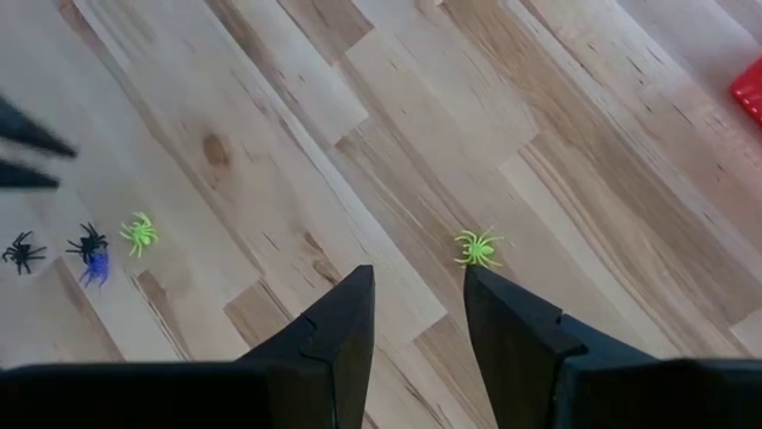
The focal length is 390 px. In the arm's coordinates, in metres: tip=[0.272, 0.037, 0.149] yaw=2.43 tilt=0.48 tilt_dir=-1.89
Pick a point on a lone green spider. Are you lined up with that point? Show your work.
Lone green spider: at (478, 248)
Where the gripper would land: (447, 260)
Error right in the picture ≈ 0.020 m
Error up in the picture ≈ 0.008 m
Picture right, in the arm's axes = (cos(yaw), sin(yaw)) = (cos(2.43), sin(2.43)) = (-0.757, 0.653)
Picture up, in the arm's axes = (-sin(yaw), cos(yaw)) = (-0.653, -0.757)
Move = error right * picture right + error up * picture up = 0.020 * (-0.757, 0.653) + 0.008 * (-0.653, -0.757) = (-0.020, 0.007) m
New position = tip + move = (0.272, 0.037) + (-0.020, 0.007) = (0.252, 0.044) m
Distance to move = sqrt((-0.020)^2 + 0.007^2) = 0.021 m
Lined up (within 0.02 m)? 0.021 >= 0.02, so no
